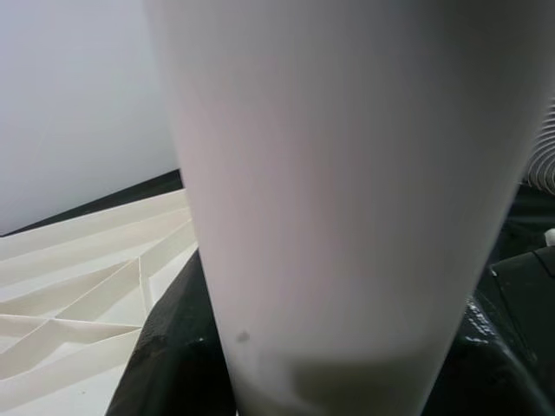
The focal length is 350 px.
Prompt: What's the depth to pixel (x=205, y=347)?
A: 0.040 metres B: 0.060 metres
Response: B

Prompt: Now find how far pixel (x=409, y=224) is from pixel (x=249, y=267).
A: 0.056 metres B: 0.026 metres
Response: B

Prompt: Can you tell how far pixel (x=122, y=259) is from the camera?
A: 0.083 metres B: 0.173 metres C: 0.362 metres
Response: C

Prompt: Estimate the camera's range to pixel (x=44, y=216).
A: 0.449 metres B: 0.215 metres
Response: A

